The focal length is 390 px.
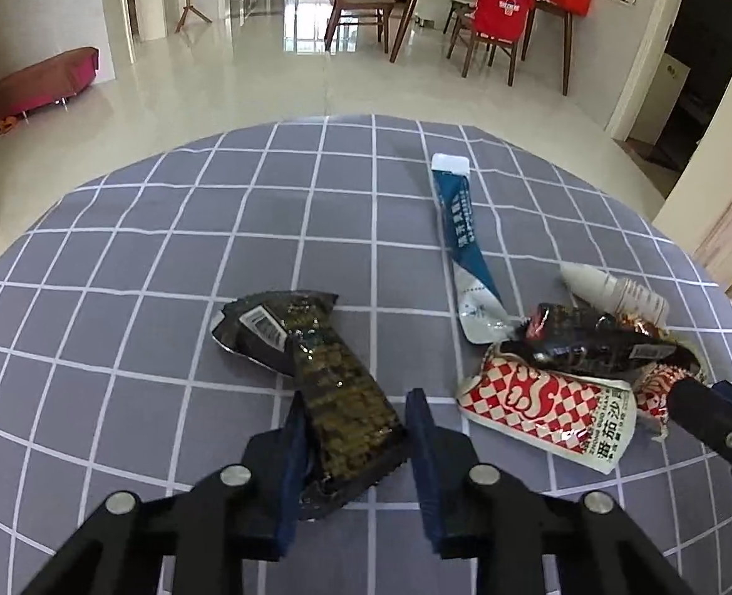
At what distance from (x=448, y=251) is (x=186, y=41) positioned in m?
3.575

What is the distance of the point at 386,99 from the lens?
1.834m

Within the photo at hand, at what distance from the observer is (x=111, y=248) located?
0.157 meters

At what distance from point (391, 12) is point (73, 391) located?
289.8cm

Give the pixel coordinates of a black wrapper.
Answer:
[585, 343]

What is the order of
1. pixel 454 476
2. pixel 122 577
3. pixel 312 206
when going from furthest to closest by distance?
pixel 312 206 > pixel 454 476 > pixel 122 577

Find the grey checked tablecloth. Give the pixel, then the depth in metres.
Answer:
[102, 325], 0.132 metres

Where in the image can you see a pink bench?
(34, 87)

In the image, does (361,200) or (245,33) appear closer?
(361,200)

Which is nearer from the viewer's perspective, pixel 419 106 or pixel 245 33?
pixel 419 106

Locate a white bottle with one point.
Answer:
(615, 290)

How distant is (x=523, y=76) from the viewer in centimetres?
247.8

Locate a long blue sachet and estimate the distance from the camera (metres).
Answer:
(463, 237), 0.179 metres

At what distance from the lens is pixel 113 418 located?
0.363 ft

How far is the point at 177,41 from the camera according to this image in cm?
255.1

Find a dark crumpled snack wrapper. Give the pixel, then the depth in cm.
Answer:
[315, 362], 11.3 cm

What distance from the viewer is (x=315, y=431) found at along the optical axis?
9.8cm

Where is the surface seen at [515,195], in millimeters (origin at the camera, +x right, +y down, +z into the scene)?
(90, -62, 215)

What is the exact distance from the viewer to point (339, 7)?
206.7 centimetres

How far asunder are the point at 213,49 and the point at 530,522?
3.215 metres

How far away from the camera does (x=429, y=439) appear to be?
9.1 cm

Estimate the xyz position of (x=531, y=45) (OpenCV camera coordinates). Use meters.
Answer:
(1.476, -2.225, 2.632)

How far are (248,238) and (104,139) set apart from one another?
1.969 metres
